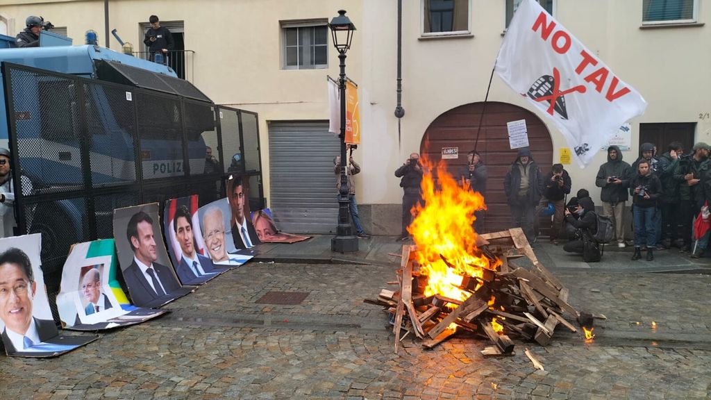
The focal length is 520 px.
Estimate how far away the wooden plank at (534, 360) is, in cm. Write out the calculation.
Edges: (524, 349), (543, 371)
True size ≈ 26.9 cm
Size in the image = √((543 − 524)² + (371 − 349)²) = 29 px
Depth = focal length × true size / size in the image = 520 × 26.9 / 29 = 482.3 cm
